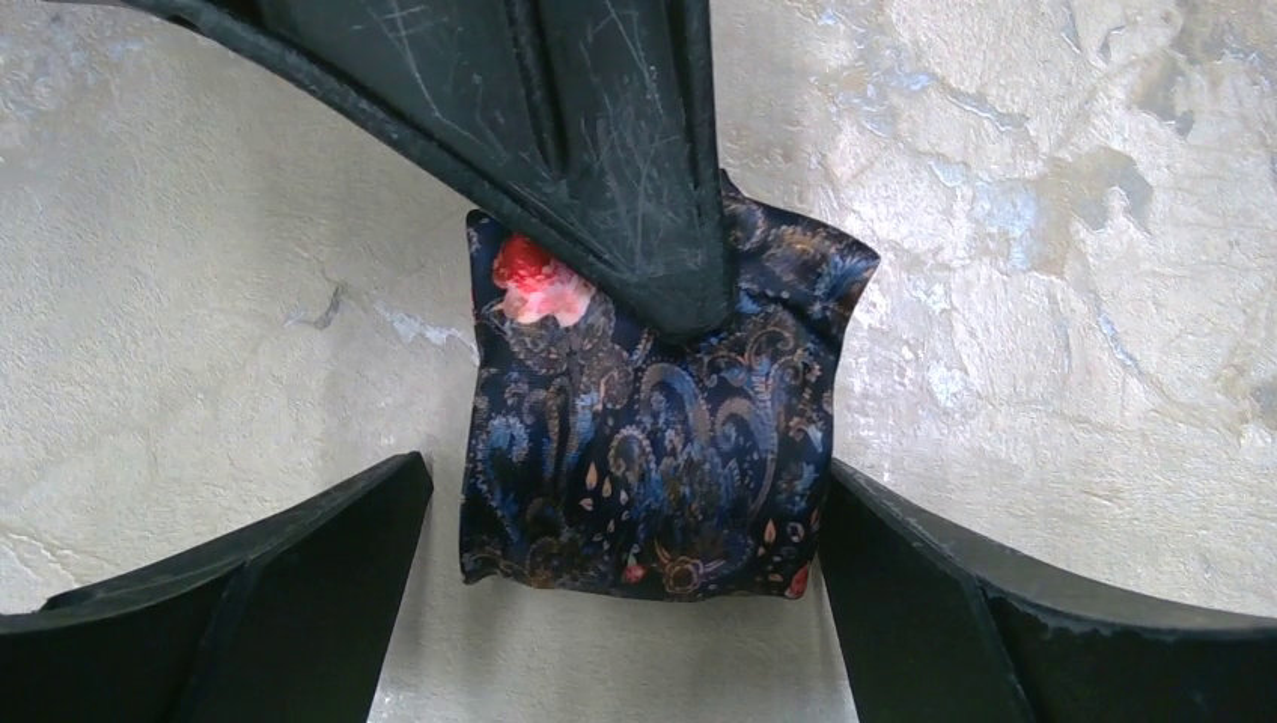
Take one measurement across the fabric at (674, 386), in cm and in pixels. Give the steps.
Real size: about 5.8 cm
Opposite edges: (477, 383), (831, 390)
Size in pixels = sqrt((831 - 477)^2 + (390 - 383)^2) = 354 px
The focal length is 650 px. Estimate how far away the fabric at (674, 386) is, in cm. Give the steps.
Distance = focal length * real size / size in pixels = 650 * 5.8 / 354 = 10.6 cm
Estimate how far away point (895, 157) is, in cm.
16.5
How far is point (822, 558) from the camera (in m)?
0.139
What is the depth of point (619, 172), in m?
0.095
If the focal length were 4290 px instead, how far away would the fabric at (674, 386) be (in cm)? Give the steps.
Distance = focal length * real size / size in pixels = 4290 * 5.8 / 354 = 70.3 cm
